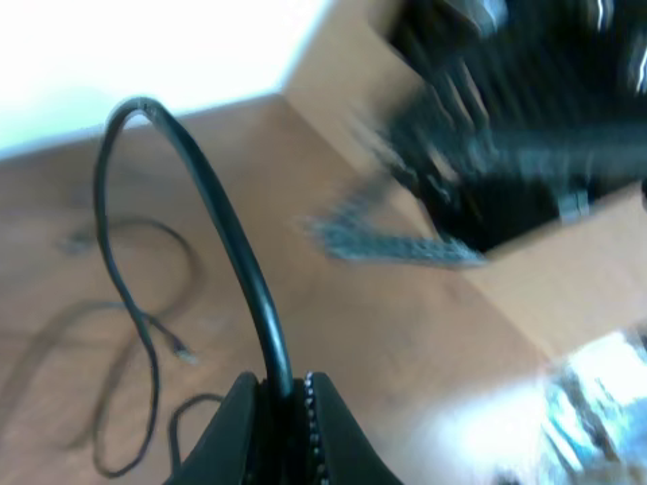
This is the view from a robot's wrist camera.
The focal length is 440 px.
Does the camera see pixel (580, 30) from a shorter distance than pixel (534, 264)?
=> Yes
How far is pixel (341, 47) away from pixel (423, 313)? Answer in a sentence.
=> The Euclidean distance from pixel (341, 47) to pixel (423, 313) measures 523 mm.
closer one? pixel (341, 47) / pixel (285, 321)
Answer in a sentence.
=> Of pixel (341, 47) and pixel (285, 321), the one in front from the camera's view is pixel (285, 321).
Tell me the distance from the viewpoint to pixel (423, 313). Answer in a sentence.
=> Pixel (423, 313) sits 769 mm from the camera.
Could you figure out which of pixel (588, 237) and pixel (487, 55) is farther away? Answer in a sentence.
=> Between pixel (588, 237) and pixel (487, 55), the more distant from the lens is pixel (588, 237).
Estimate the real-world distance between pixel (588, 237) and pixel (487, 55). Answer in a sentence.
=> The Euclidean distance from pixel (588, 237) to pixel (487, 55) measures 801 mm.
